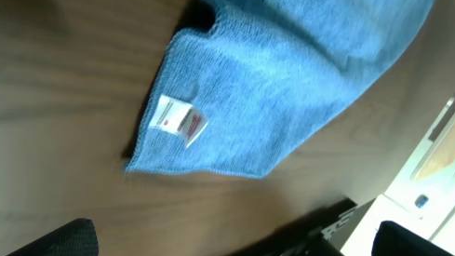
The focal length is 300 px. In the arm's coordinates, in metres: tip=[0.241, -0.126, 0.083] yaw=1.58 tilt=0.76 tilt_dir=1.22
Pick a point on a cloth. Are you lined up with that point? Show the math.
Cloth: pixel (319, 19)
Spot straight below the gripper: (101, 99)
Gap right in the picture ≈ 0.166 m
Gap up in the picture ≈ 0.003 m
Picture right, in the arm's axes = (cos(yaw), sin(yaw)) = (cos(1.58), sin(1.58)) = (-0.009, 1.000)
Picture up, in the arm's axes = (-sin(yaw), cos(yaw)) = (-1.000, -0.009)
Move = gap right * picture right + gap up * picture up = 0.166 * (-0.009, 1.000) + 0.003 * (-1.000, -0.009) = (-0.004, 0.166) m
Target = tip + move = (0.241, -0.126) + (-0.004, 0.166) = (0.237, 0.040) m
Length of the move = sqrt((-0.004)^2 + 0.166^2) = 0.166 m
Lined up (within 0.02 m)? 0.166 >= 0.02, so no
